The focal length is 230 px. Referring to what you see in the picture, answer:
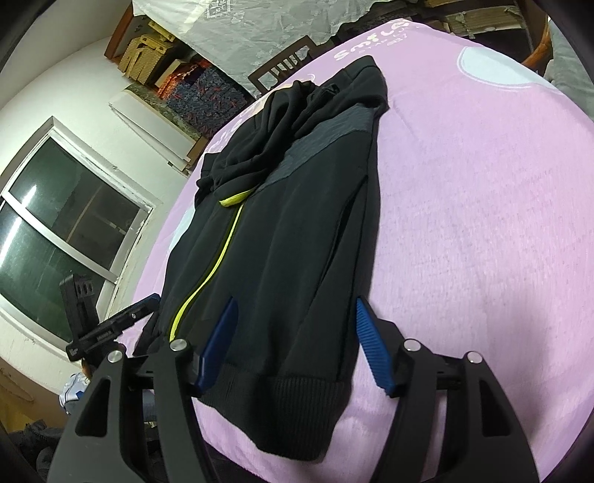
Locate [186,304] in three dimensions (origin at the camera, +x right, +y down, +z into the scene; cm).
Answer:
(-11.0, 6.2, 20.9)

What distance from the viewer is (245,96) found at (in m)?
1.276

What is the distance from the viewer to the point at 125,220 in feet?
3.907

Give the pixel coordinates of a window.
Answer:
[55,231]

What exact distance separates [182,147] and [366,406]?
70.04 inches

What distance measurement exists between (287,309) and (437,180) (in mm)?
129

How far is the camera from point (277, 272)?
15.3 centimetres

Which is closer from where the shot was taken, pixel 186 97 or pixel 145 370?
pixel 145 370

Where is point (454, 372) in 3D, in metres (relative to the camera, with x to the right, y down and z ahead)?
(0.058, 0.047, 0.058)

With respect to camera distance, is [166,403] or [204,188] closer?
[166,403]

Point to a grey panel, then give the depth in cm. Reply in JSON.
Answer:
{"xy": [322, 145], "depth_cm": 21.1}

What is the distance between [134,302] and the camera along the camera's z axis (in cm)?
48.6

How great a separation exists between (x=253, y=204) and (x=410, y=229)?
0.174 m

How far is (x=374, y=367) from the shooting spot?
7.9 centimetres

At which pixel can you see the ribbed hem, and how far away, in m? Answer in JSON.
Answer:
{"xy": [297, 393], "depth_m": 0.099}

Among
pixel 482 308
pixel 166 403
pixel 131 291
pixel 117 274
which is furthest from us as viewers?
pixel 117 274

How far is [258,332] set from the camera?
0.459 feet

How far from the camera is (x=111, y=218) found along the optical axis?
1110 mm

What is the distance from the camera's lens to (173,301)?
0.815 ft

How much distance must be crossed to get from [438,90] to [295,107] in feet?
0.635
